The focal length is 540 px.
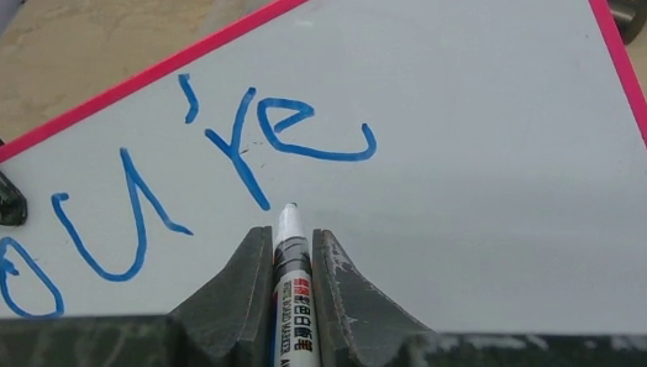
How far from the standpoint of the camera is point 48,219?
0.711ft

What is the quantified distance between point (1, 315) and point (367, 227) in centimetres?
16.1

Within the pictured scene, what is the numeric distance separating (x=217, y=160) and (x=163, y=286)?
59mm

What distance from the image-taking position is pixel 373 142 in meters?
0.203

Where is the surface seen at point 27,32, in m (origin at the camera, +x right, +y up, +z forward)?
(-0.421, 0.214, 0.729)

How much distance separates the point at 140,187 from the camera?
0.212 meters

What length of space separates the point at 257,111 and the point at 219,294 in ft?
0.388

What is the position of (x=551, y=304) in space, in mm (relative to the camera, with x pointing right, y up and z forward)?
(89, -47, 215)

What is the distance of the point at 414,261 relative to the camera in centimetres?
21.5

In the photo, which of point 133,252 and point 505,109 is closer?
point 505,109

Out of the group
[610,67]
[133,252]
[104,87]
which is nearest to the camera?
[610,67]

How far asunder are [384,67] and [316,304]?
0.364ft

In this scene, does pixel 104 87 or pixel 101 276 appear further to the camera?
pixel 104 87

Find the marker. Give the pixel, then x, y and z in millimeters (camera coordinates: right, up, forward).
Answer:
(288, 342), at (-7, -29, 100)

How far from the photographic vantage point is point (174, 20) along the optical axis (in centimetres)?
62.0

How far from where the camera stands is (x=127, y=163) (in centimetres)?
21.0

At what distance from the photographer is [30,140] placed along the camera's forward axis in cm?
21.0

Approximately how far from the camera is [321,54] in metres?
0.196
